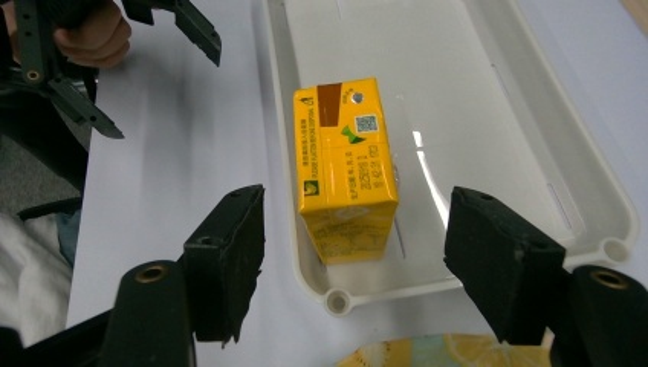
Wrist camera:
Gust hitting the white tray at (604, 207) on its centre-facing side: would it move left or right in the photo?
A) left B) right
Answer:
B
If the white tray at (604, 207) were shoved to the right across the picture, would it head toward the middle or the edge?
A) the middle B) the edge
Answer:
B
